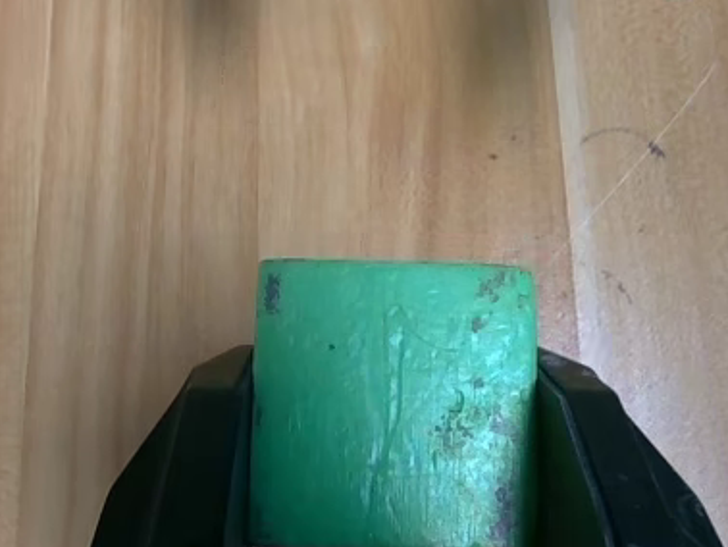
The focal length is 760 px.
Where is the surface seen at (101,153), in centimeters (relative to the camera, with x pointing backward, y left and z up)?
(-21.0, 7.2, 3.3)

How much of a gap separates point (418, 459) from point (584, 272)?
0.113 metres

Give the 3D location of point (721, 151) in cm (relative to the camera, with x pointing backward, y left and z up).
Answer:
(-21.5, -9.7, 3.3)

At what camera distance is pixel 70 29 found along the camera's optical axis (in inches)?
8.70

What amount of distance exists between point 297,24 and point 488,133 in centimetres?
6.3

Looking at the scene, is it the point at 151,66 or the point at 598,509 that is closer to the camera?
the point at 598,509

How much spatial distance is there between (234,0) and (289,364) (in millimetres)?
153

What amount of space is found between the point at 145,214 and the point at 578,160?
4.64 inches

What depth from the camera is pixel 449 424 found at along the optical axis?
106mm

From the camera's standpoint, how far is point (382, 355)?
0.108m

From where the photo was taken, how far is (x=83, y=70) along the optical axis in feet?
0.713

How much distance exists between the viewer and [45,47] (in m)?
0.219

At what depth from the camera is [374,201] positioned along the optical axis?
0.207m

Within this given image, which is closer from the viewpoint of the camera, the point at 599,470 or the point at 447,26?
the point at 599,470

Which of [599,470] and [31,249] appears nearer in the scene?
[599,470]

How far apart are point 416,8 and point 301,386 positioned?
0.153 meters

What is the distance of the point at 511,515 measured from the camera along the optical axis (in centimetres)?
10.4

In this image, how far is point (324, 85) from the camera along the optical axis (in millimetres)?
218

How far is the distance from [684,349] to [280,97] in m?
0.127

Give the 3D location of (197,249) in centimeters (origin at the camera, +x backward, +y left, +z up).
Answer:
(-20.2, 4.4, 0.6)

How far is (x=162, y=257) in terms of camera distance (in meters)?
0.201
